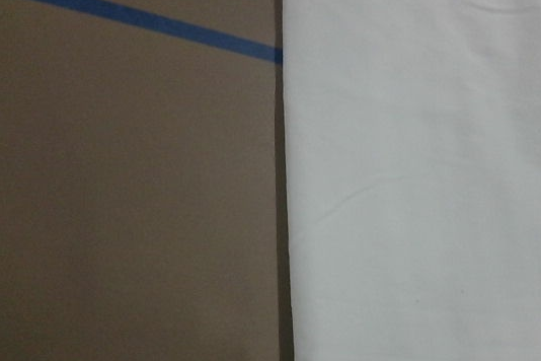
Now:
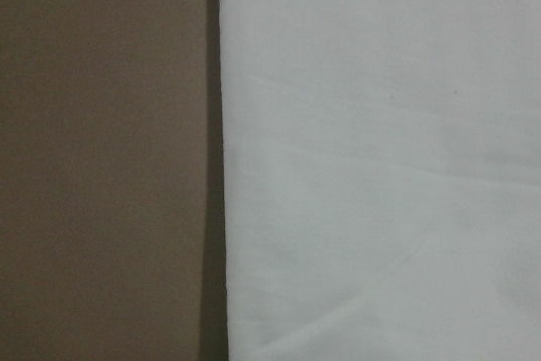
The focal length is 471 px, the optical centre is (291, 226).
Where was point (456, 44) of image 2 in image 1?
[458, 257]
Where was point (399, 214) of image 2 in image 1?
out of view
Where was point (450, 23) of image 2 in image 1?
[453, 241]
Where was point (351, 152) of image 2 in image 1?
[387, 357]
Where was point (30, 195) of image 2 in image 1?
out of view
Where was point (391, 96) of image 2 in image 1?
[414, 306]
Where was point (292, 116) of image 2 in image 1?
[343, 330]
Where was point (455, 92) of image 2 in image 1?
[459, 299]
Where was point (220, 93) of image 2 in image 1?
[289, 315]
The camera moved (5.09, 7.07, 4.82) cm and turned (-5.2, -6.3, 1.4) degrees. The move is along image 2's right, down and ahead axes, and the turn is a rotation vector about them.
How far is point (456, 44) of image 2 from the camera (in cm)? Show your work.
Match in image 1: (458, 257)
Lens distortion: small
Without the rotation = (458, 257) rotated by (5.2, 6.3, -1.4) degrees = (519, 210)
Parallax in y = 210 - 44 = 166 px
Pixels from centre = 210 - 226 = -16 px
Depth = (focal length · move down - pixels from centre · move ahead) / parallax = (471 · 7.07 - (-16) · 4.82) / 166 = (3329.97 - (-77.12)) / 166 = 3407.09 / 166 = 20.5 cm
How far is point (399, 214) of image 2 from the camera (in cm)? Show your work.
Match in image 1: out of view, so can't triangulate
Depth ≈ 18.3 cm
